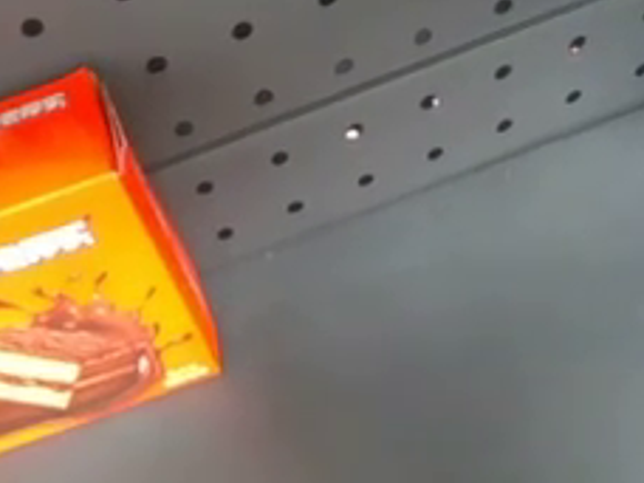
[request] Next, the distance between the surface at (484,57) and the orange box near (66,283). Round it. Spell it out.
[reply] fourteen centimetres
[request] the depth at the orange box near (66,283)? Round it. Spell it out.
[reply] twenty-three centimetres
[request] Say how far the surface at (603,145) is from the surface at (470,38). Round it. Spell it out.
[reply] seven centimetres
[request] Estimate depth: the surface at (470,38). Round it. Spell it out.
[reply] twenty-seven centimetres
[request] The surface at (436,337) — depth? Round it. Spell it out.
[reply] twenty-nine centimetres
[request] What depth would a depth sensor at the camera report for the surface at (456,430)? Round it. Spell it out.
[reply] twenty-seven centimetres
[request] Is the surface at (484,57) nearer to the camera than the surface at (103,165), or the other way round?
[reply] the surface at (103,165)
